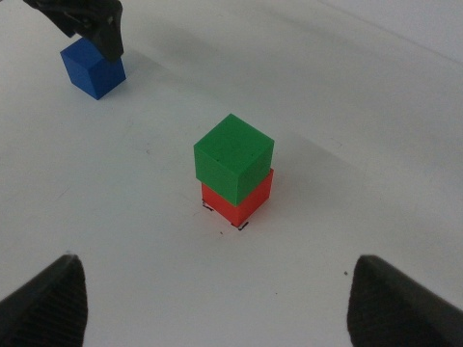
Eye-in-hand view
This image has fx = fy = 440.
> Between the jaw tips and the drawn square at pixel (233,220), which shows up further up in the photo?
The drawn square at pixel (233,220).
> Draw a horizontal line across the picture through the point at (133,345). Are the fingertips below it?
No.
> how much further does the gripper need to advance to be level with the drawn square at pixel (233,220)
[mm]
294 mm.
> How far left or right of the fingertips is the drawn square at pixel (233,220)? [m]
Right 0.032 m.
